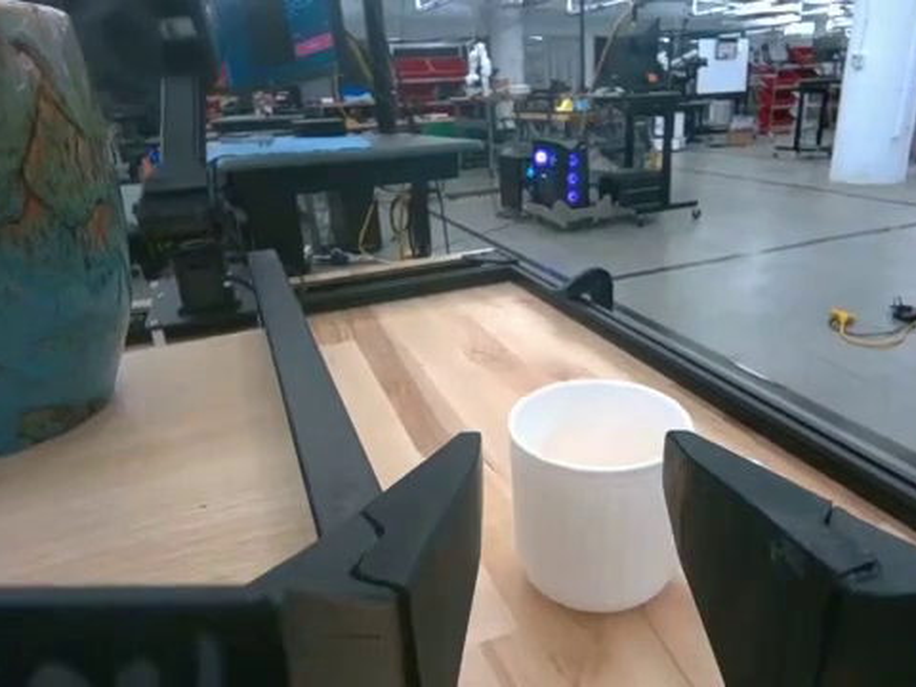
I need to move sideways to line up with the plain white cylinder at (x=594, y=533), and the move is 2.5 cm right.
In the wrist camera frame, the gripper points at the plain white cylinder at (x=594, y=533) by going down.
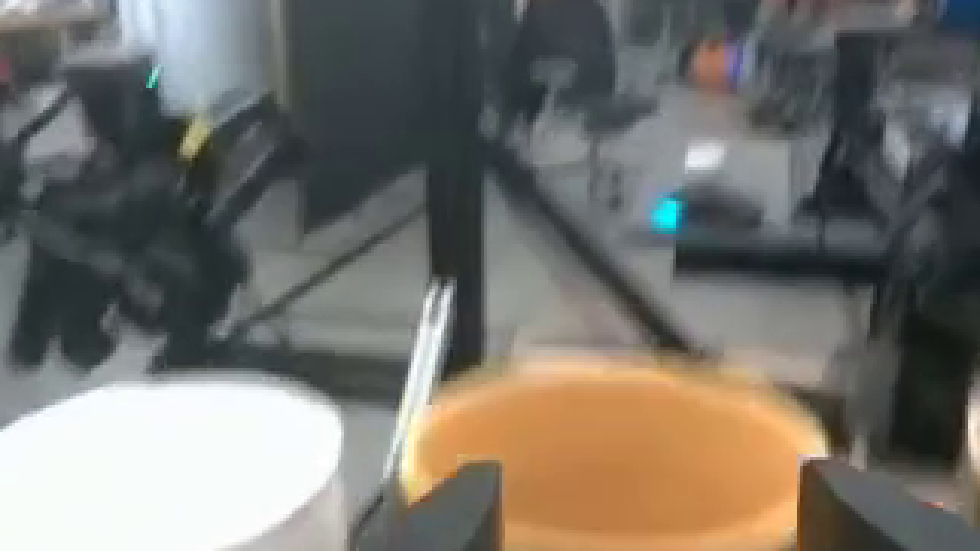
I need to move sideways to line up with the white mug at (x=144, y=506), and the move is 11.0 cm left.
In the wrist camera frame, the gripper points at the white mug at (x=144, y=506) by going down.
